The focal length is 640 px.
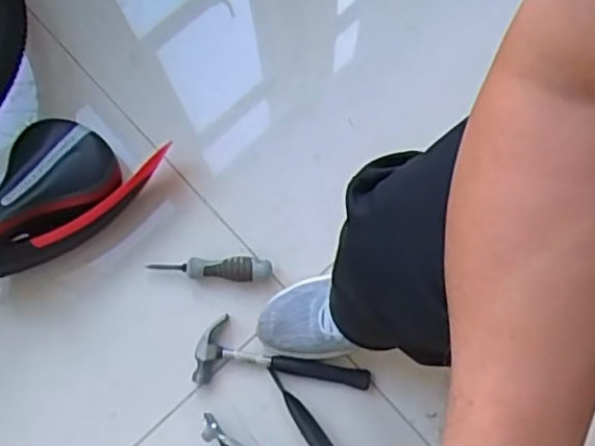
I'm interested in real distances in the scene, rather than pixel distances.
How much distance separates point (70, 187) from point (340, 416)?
1.468 ft

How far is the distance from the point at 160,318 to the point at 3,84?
0.36 m

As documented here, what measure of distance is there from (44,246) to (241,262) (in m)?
0.24

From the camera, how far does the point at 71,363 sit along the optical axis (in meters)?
0.83

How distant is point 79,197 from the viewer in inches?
31.13

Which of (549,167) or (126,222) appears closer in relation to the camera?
(549,167)

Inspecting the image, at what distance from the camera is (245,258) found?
2.725ft

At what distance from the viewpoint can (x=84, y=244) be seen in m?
0.83

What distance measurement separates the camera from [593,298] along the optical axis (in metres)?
0.28

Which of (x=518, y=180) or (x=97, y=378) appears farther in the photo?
(x=97, y=378)

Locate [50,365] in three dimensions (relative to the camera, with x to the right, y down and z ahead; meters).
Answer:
(-0.323, 0.186, 0.833)

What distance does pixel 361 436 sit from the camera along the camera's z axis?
2.670 ft

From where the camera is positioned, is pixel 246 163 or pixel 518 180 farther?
pixel 246 163

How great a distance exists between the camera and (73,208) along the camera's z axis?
78.8cm

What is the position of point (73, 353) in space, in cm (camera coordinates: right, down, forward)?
(-29.4, 17.2, 83.6)

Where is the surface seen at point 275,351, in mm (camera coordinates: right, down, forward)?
(-28, 165, 813)

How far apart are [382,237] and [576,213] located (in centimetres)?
11.7

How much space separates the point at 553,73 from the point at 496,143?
0.04 meters

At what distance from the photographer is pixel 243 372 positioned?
818 mm

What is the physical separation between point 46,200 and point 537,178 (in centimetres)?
65.2

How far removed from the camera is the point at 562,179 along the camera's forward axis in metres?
0.27
